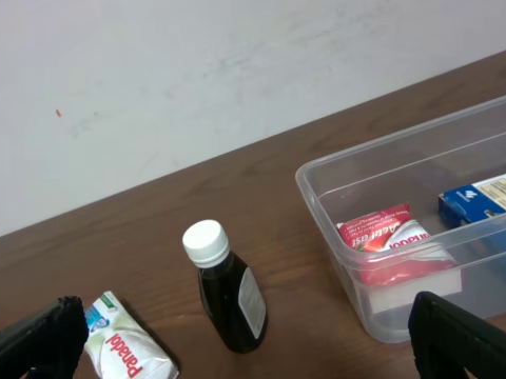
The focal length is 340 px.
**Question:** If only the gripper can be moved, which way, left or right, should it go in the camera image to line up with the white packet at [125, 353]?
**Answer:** Left

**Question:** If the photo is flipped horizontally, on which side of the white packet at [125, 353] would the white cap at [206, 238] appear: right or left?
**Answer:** Left

